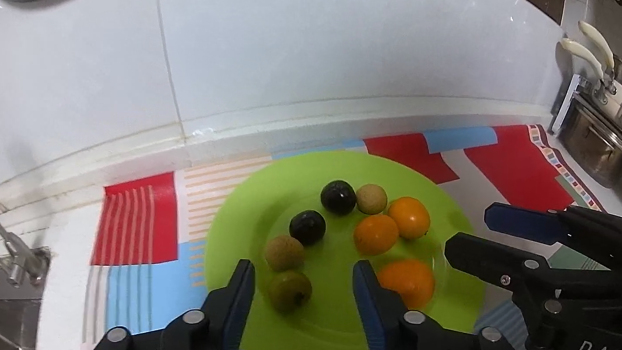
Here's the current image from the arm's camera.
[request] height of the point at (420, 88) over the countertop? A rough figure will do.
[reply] 68 millimeters.
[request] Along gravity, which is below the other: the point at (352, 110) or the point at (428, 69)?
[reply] The point at (352, 110).
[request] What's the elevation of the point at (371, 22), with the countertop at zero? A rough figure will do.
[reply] 144 millimeters.
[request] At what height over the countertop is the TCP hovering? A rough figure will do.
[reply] 63 millimeters.
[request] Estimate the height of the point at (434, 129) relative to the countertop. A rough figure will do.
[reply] 18 millimeters.
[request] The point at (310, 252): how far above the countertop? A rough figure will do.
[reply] 0 millimeters.
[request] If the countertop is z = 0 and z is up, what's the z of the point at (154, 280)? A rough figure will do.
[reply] 0 millimeters.
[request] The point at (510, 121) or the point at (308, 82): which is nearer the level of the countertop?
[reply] The point at (510, 121).
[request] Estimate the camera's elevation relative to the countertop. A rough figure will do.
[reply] 181 millimeters.
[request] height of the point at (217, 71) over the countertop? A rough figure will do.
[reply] 102 millimeters.
